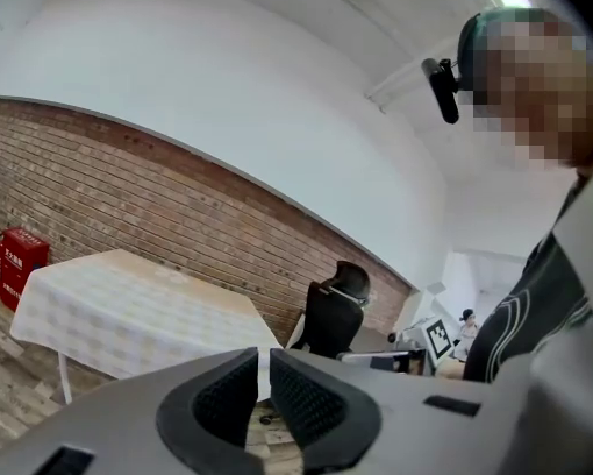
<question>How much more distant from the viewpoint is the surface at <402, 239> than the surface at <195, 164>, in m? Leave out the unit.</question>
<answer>0.8</answer>
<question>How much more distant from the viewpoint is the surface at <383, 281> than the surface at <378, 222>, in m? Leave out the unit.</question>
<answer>0.3</answer>
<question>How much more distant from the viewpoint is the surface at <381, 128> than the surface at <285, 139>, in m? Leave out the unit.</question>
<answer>0.5</answer>
